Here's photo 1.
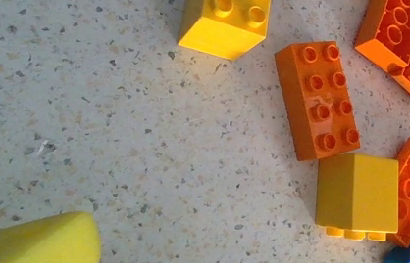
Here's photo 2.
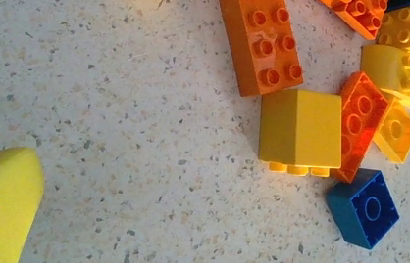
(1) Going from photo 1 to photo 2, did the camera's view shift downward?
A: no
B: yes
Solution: B
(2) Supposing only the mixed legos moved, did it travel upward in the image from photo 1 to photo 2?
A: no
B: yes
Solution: B
